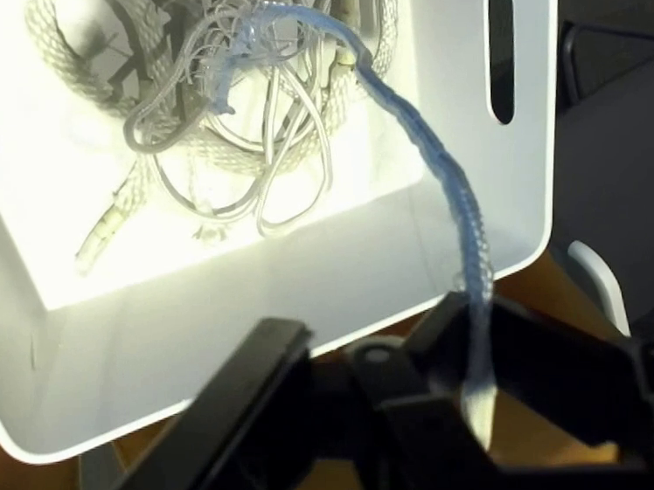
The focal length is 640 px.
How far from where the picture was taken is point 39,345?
0.44 meters

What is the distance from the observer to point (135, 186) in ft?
1.59

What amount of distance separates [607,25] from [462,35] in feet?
3.33

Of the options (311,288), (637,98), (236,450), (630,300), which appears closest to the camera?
(236,450)

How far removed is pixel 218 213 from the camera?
1.693 feet

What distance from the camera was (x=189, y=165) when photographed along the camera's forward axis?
1.617 ft

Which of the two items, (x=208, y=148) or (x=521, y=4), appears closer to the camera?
(x=521, y=4)

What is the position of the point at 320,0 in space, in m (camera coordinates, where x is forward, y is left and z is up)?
(0.477, 0.004, 0.180)

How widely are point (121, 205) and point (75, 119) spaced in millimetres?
69

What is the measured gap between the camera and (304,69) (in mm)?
493

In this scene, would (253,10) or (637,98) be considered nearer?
(253,10)

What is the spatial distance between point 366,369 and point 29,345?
1.178ft

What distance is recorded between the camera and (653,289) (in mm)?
1205

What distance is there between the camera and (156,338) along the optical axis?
1.512 ft

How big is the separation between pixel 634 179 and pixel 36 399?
0.98 metres

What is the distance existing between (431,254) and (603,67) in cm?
121.2

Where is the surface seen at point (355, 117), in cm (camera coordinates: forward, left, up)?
(52.7, -2.4, 10.5)

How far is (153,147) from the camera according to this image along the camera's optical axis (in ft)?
1.57

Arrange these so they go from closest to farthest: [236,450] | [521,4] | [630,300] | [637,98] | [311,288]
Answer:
1. [236,450]
2. [521,4]
3. [311,288]
4. [637,98]
5. [630,300]

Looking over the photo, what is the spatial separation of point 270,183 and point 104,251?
0.14 m

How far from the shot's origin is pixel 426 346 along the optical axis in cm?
13.1

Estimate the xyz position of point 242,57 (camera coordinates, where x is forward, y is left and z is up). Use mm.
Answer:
(470, 60, 136)

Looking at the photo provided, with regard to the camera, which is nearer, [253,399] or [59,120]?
[253,399]
